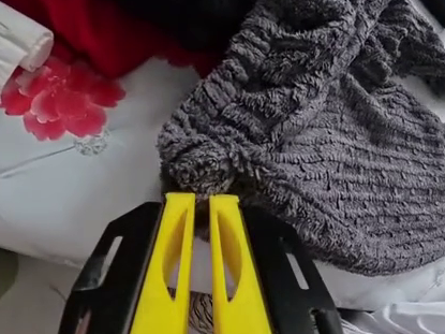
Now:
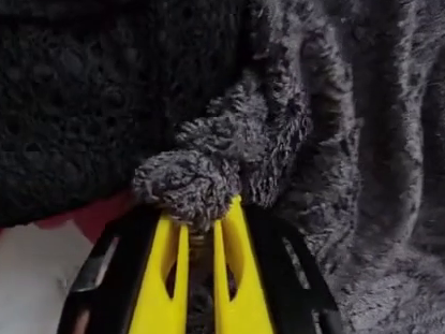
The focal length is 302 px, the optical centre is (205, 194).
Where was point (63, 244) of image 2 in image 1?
[185, 77]
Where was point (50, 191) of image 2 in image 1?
[231, 12]
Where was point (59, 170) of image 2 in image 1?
[236, 5]
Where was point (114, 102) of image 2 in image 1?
out of view
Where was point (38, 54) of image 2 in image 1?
out of view
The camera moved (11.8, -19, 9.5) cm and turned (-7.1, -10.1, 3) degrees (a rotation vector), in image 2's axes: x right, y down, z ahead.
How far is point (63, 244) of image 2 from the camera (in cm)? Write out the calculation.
Same point in image 1: (185, 77)
Lens distortion: too large to triangulate
Estimated depth ~ 18.7 cm
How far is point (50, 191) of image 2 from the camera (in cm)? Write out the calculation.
Same point in image 1: (231, 12)
Lens distortion: too large to triangulate
Estimated depth ~ 11.6 cm
